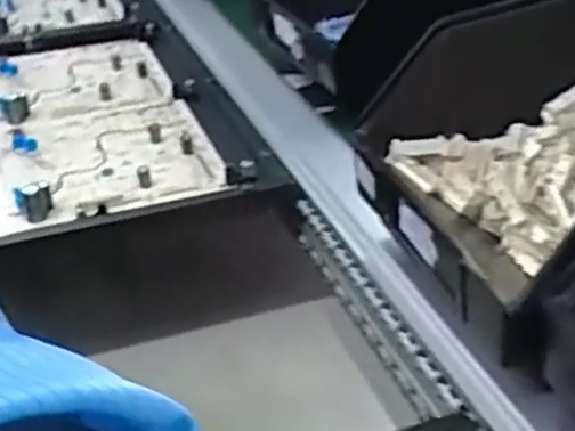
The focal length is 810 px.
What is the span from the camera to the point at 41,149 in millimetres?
561

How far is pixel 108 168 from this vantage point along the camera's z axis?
544 mm

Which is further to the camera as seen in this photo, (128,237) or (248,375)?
(128,237)

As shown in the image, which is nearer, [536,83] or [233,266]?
[536,83]

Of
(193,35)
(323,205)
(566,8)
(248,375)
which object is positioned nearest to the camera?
(566,8)

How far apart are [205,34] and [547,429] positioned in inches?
20.50

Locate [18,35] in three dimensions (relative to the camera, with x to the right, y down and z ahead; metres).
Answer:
(-0.253, -0.169, 0.755)

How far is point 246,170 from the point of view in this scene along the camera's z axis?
51.6 cm

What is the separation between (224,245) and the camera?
2.062 feet

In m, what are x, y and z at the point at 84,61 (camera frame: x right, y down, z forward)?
(-0.179, -0.137, 0.712)

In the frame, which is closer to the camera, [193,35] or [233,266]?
[233,266]

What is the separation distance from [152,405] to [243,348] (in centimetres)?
32.2

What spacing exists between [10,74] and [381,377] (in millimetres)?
400

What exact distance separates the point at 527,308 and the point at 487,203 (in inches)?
4.15

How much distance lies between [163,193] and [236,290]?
165mm

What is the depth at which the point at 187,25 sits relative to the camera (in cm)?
77.8

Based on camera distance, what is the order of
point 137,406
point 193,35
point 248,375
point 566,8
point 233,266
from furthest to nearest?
point 193,35
point 233,266
point 248,375
point 566,8
point 137,406

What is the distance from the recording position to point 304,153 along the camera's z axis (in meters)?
0.53

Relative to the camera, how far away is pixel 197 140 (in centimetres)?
57.1

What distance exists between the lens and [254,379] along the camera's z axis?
548mm

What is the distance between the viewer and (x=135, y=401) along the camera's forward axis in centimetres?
23.7

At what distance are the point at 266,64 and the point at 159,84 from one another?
89 millimetres

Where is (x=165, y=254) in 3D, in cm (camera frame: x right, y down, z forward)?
(-9.9, 3.2, 65.6)
